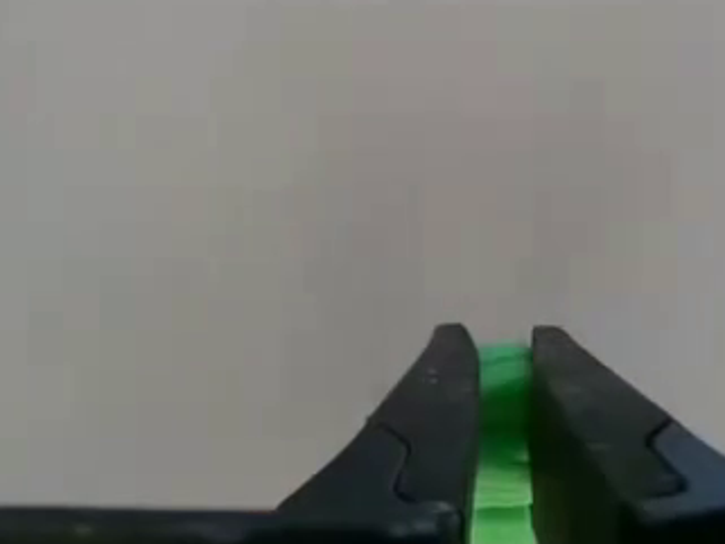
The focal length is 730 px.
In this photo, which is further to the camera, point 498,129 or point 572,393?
point 498,129

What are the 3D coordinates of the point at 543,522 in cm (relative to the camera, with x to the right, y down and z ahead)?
(1.9, 2.7, 7.8)

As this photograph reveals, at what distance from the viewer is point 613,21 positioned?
0.132 meters

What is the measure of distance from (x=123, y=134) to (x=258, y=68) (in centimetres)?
2.8

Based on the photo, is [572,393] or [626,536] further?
[572,393]

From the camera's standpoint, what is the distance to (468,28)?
13.2 centimetres

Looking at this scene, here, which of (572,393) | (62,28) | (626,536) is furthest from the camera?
(62,28)

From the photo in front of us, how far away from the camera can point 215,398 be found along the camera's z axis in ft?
0.475

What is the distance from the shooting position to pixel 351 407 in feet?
0.478

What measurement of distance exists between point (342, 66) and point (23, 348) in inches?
3.17

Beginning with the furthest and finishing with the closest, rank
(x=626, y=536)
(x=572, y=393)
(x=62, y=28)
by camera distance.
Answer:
1. (x=62, y=28)
2. (x=572, y=393)
3. (x=626, y=536)

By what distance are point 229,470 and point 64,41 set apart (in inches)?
3.41

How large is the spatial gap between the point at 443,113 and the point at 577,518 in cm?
8.6

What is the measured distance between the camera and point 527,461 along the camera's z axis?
0.280ft

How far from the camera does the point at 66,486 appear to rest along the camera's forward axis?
0.148 meters

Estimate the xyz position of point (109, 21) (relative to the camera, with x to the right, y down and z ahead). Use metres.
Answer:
(-0.045, -0.045, 0.131)

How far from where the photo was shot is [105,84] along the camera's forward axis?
0.133 meters

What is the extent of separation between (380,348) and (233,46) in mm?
63

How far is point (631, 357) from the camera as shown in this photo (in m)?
0.145

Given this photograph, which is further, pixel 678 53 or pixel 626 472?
pixel 678 53

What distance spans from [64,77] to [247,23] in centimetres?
3.4

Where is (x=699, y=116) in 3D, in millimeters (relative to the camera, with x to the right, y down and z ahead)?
(64, -30, 136)

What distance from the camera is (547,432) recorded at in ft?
0.250
